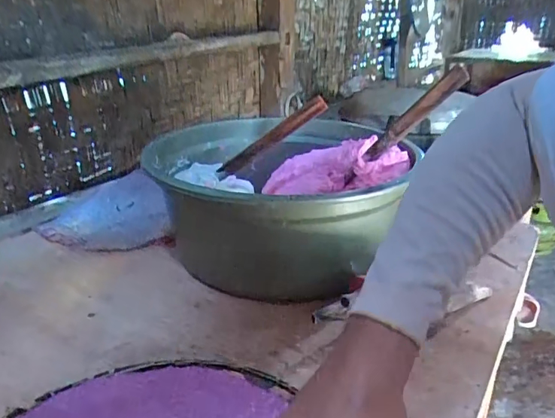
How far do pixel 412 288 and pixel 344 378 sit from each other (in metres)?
0.065

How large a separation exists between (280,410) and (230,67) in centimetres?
105.3

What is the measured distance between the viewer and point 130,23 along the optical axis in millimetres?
1079

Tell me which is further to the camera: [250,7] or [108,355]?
[250,7]

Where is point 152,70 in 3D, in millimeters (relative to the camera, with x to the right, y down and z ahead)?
(-281, -311, 1069)

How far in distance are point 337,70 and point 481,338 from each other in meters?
1.425

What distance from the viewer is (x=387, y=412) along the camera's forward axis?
9.87 inches

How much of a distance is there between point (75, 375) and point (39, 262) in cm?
27.4

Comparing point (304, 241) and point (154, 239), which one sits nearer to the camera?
point (304, 241)

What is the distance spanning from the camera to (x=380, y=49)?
84.53 inches

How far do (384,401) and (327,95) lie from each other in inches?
71.22

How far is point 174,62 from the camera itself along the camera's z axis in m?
1.190

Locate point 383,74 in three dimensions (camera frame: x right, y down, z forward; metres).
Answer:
(0.513, -0.649, 2.290)

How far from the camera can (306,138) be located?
882mm

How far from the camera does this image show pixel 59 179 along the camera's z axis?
100.4 cm

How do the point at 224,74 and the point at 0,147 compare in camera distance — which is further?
the point at 224,74

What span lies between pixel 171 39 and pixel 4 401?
0.891 meters

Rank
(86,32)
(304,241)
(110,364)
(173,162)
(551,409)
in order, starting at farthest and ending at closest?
(551,409) > (86,32) > (173,162) > (304,241) > (110,364)

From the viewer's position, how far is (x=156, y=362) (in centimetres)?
50.6

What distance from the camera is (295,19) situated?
1.433m

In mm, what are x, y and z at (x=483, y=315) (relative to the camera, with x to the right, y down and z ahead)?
(257, 133, 591)

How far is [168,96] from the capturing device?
46.86 inches

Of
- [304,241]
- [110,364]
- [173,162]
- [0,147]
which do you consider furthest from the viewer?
[0,147]
